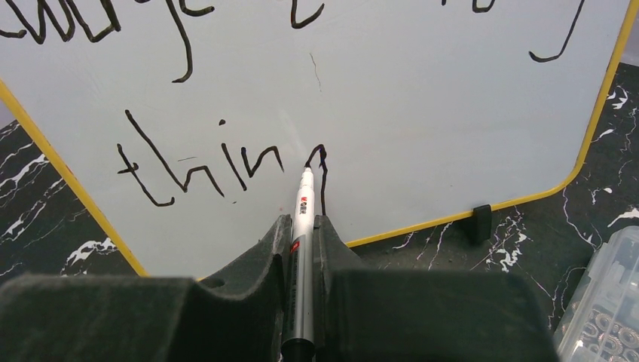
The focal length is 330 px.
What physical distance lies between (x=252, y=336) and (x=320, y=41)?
0.149m

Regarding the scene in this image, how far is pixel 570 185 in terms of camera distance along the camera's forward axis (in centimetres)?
29.2

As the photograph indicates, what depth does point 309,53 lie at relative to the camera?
0.554 ft

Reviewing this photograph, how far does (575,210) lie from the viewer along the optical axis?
10.95 inches

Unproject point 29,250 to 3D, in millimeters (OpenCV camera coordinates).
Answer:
(-278, 63, 308)

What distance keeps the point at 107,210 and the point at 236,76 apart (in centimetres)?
12.2

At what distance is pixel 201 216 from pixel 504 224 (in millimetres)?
244

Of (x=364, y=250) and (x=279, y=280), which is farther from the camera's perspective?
(x=364, y=250)

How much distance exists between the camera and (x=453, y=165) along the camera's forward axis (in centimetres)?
21.9

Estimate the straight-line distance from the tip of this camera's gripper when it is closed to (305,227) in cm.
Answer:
1.6

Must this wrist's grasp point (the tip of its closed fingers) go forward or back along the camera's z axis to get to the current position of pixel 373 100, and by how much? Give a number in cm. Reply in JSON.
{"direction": "forward", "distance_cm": 3.6}

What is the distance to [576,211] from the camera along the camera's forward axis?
0.912ft

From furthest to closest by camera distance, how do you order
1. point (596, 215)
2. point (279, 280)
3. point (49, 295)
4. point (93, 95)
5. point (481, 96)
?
point (596, 215), point (481, 96), point (93, 95), point (279, 280), point (49, 295)

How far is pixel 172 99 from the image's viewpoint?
0.570ft

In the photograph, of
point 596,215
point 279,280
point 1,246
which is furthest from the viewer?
point 1,246

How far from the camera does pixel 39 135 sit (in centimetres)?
17.4

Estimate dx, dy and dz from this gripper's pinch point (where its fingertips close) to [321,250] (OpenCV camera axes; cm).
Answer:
(0.8, 0.2, -5.0)

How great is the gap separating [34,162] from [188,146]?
31.3cm

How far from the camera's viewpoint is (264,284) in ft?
0.236

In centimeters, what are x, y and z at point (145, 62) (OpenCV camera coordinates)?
(-8.7, -6.1, 16.1)

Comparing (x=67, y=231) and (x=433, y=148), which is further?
(x=67, y=231)

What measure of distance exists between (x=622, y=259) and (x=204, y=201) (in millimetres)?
277

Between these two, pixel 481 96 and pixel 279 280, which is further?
pixel 481 96

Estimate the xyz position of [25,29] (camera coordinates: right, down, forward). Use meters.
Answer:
(-0.133, -0.070, 0.147)

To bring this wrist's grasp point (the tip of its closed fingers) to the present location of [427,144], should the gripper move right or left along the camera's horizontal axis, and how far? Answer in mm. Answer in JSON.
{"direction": "right", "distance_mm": 76}

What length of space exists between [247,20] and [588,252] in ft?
0.985

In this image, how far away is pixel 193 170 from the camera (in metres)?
0.199
